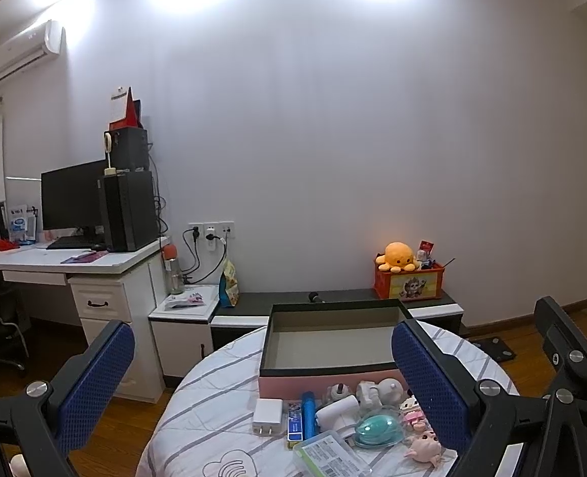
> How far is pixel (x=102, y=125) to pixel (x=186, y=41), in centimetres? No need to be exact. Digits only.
68
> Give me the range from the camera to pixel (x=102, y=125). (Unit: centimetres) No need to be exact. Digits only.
148
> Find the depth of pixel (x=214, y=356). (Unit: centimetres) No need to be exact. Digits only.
55
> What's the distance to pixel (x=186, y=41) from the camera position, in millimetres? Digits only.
1385
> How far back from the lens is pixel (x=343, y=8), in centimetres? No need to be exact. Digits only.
134
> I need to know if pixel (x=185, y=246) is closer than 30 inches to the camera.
Nope
